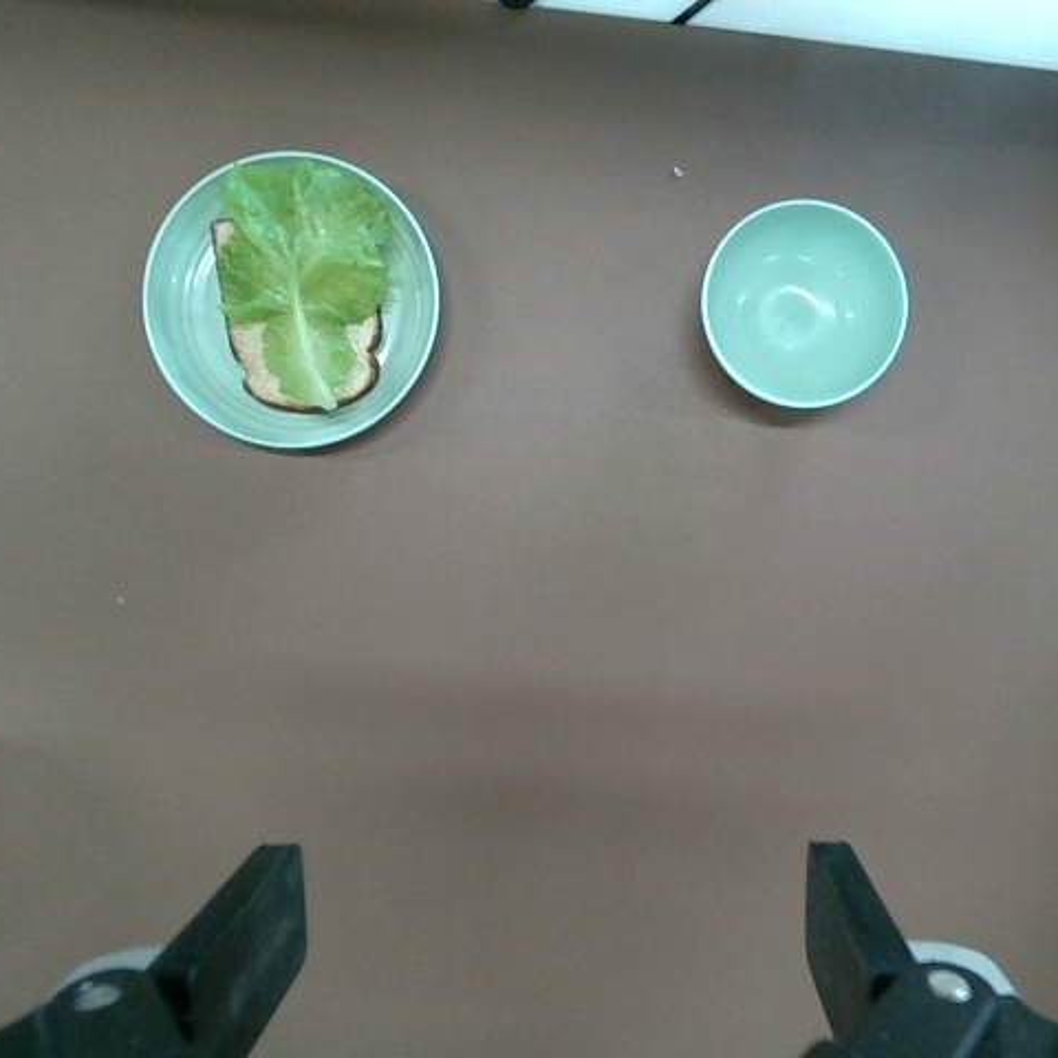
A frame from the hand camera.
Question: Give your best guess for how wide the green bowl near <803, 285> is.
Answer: 13.4 cm.

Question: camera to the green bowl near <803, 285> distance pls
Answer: 58.1 cm.

